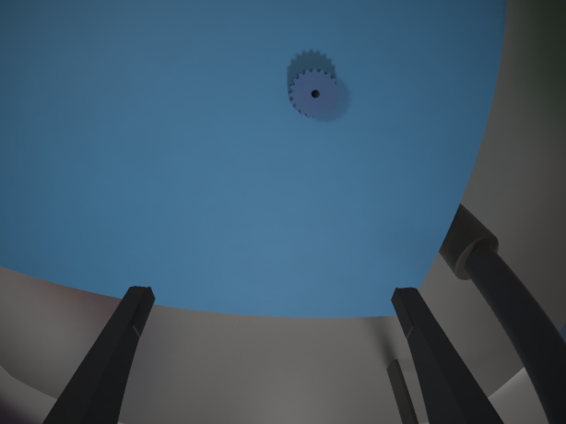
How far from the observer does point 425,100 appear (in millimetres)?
247

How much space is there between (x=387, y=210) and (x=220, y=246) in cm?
20.8

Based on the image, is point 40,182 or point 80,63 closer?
point 80,63

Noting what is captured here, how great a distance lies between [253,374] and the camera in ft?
5.631

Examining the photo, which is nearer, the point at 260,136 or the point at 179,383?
the point at 260,136

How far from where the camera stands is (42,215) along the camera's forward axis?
0.955 ft

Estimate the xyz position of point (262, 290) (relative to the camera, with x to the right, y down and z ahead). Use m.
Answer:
(-0.029, 0.110, 0.369)

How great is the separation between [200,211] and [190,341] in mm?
1498

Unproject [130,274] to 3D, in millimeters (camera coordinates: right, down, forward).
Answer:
(-221, 91, 348)

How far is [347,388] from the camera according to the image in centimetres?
195.2

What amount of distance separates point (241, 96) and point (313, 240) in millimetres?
185

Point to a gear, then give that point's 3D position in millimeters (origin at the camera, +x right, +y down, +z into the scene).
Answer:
[322, 96], at (35, -103, 227)

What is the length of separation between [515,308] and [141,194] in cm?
46.8

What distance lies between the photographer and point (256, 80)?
23.5 centimetres

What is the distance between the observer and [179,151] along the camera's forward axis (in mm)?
265

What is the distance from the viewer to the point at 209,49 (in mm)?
216

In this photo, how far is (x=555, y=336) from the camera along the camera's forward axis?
0.549 ft

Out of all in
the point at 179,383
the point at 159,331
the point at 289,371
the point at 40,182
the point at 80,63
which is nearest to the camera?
the point at 80,63
